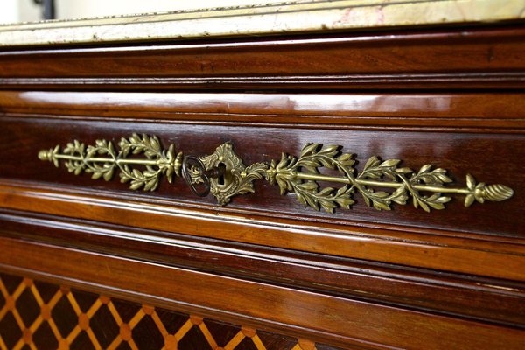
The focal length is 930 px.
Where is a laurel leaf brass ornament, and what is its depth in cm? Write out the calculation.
Pixel: (276, 172)
Edges: (38, 155), (511, 193)
Apparent size = √((511 − 38)² + (193 − 155)²) = 475 px
Physical size ≈ 35.0 cm
Distance from the camera = focal length × physical size / apparent size = 930 × 35.0 / 475 = 68.5 cm
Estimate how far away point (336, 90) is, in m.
0.659
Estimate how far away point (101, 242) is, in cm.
80.4
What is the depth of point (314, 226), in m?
0.687
